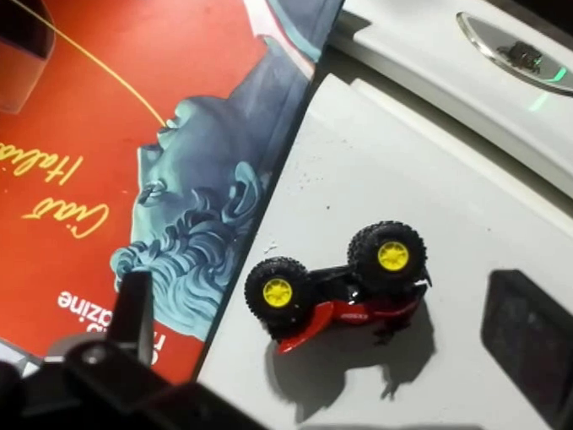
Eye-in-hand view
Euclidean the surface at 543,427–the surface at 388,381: 71 mm
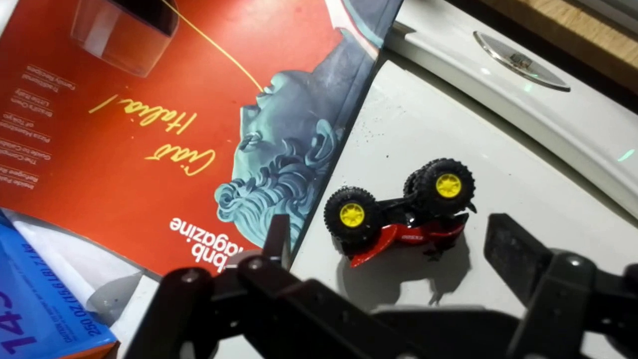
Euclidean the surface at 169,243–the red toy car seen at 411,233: 159 mm
